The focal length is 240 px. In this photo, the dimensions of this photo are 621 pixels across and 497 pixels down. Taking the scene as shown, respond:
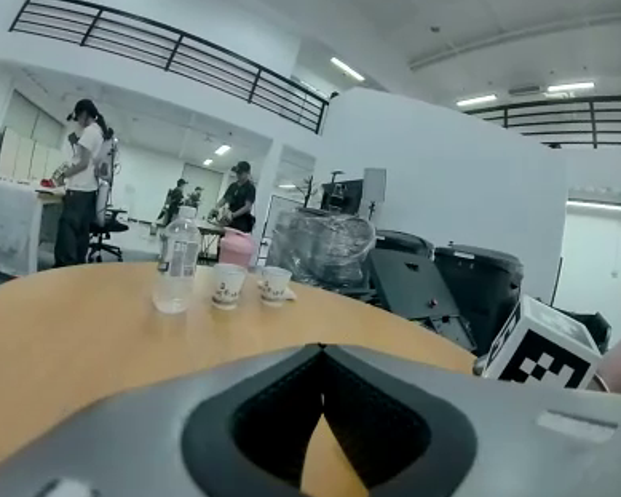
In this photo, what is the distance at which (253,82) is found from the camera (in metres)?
3.823

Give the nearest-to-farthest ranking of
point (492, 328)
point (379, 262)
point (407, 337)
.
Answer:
point (407, 337) < point (379, 262) < point (492, 328)

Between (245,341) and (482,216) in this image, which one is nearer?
(245,341)

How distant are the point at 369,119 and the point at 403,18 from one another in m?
3.379

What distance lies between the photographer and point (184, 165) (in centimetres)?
685.7

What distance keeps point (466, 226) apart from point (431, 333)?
189.3cm

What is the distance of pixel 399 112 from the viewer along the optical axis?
289.1 cm

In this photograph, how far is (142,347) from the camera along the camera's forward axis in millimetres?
294

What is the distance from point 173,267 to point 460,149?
9.061 feet

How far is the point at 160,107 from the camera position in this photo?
3.280 metres

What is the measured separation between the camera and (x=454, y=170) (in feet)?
7.260

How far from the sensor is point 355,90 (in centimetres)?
386.1

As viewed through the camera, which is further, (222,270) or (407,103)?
(407,103)

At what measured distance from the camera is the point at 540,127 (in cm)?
342.5

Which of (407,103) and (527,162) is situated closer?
(527,162)

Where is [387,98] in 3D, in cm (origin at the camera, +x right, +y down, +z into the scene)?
(114.3, -226.7, 313.6)

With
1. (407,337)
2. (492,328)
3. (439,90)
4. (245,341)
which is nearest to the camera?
(245,341)

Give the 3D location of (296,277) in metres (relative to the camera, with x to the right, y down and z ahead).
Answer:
(-0.088, 0.176, 1.466)

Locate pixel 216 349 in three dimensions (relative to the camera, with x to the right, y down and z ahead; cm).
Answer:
(-14.7, 15.8, 35.4)

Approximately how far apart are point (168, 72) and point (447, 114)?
13.393 feet

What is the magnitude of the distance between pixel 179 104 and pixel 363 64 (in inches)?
171.34

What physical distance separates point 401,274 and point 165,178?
25.907ft

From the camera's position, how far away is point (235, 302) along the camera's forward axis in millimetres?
521
